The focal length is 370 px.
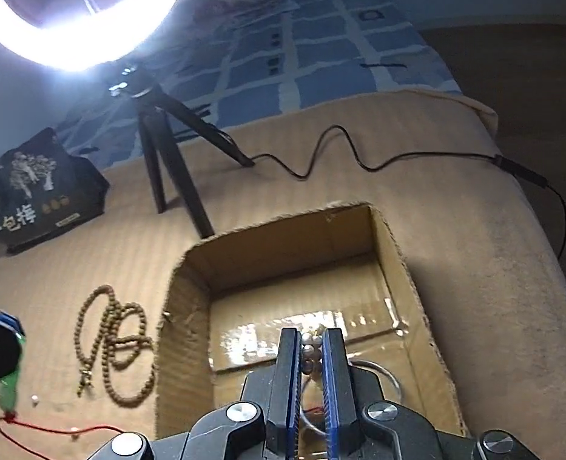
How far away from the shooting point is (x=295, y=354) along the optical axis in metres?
0.10

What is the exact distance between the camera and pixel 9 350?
0.09 m

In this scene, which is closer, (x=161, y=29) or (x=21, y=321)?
(x=21, y=321)

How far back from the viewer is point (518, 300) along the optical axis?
25.3cm

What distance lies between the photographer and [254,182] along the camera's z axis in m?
0.44

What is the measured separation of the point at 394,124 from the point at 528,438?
0.38 meters

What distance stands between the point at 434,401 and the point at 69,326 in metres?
0.39

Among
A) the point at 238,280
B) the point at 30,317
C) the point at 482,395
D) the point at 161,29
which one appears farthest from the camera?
the point at 161,29

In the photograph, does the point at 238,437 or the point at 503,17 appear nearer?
the point at 238,437

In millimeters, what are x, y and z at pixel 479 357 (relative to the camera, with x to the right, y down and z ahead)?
(143, 93, 235)

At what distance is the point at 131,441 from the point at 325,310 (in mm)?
236

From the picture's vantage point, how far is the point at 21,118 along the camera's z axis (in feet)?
2.71

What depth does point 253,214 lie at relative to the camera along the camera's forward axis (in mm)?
403

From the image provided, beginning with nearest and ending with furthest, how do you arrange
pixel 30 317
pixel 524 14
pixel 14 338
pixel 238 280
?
pixel 14 338, pixel 238 280, pixel 30 317, pixel 524 14

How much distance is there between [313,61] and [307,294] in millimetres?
504

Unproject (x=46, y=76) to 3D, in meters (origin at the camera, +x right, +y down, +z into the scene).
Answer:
(-0.742, -0.478, 0.919)

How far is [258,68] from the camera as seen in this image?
0.70 meters

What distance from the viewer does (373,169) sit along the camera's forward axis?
15.39 inches

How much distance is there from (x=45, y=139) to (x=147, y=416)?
38.0 cm

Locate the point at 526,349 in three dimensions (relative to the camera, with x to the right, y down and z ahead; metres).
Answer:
(0.181, 0.089, 0.226)

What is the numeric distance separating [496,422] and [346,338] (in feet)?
0.43

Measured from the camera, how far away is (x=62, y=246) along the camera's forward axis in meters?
0.49

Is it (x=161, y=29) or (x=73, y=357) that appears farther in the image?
(x=161, y=29)
